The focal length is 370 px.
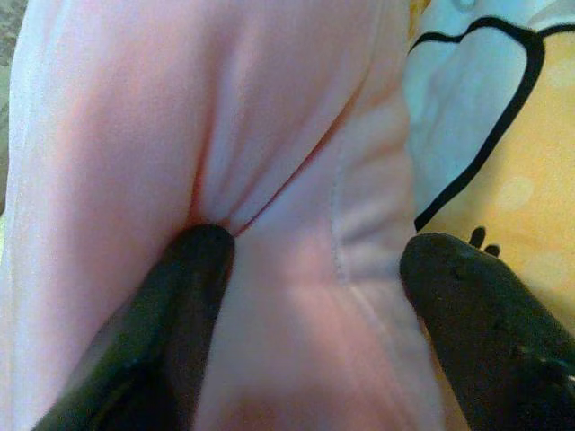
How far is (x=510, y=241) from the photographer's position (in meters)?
0.119

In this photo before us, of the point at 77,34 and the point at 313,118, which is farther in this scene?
the point at 313,118

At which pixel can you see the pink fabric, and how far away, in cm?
(296,270), 10.3 cm

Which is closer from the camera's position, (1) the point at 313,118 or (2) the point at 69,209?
(2) the point at 69,209

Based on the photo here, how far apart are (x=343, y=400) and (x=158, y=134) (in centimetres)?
7.7

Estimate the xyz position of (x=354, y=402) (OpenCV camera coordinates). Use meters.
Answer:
(0.017, 0.048, 0.092)

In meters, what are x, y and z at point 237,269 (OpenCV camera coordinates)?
(-0.013, 0.016, 0.099)

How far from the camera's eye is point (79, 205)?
0.235 feet

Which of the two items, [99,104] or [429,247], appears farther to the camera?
[429,247]

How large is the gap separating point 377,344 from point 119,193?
2.86 inches

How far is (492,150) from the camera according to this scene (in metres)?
0.124

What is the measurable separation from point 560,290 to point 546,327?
46 millimetres

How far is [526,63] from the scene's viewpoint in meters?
0.126

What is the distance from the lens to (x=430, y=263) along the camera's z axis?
0.092 m

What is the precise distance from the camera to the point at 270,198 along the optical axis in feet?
0.339

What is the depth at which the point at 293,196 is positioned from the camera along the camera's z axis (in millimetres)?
104

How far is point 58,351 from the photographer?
72 millimetres

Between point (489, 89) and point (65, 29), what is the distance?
132 mm
